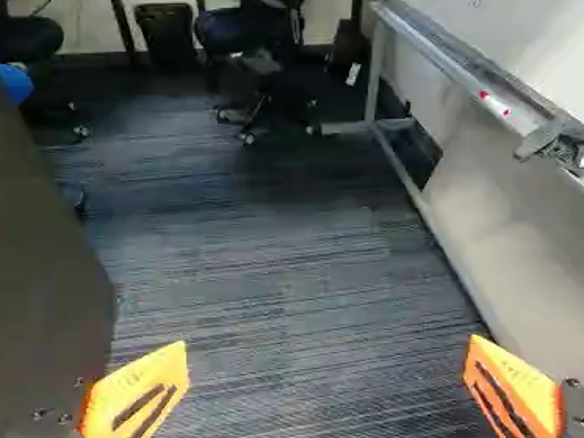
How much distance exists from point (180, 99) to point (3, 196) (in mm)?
1923

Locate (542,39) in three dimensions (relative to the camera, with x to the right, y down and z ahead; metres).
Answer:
(0.552, -0.393, 0.824)

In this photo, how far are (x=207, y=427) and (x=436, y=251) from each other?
1037mm

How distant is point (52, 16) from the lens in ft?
9.38

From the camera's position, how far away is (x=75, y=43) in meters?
2.98

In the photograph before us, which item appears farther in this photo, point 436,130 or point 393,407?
point 436,130

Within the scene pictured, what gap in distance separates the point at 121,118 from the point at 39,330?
6.018ft

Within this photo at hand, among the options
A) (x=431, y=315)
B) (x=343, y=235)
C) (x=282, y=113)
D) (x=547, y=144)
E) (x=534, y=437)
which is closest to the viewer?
(x=534, y=437)

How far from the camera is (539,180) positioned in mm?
984

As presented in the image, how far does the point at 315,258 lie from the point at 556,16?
99.1cm

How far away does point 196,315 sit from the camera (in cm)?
125.9

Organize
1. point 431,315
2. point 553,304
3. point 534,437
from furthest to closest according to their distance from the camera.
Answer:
point 431,315
point 553,304
point 534,437

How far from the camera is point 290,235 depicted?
1.55m

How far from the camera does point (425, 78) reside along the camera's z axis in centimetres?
198.9

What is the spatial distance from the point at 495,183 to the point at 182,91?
7.144 ft

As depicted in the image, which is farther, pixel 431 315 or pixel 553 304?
pixel 431 315

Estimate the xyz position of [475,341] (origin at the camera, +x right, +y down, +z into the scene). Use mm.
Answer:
(85, 57, 162)

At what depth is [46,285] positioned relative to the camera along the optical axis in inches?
35.13

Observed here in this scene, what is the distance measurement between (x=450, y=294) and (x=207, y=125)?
1.68 m

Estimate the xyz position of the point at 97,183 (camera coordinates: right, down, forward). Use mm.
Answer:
(-912, -158, 1862)

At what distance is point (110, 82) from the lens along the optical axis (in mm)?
2822

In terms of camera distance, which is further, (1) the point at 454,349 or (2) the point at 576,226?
(1) the point at 454,349

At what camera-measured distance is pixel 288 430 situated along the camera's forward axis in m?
0.95
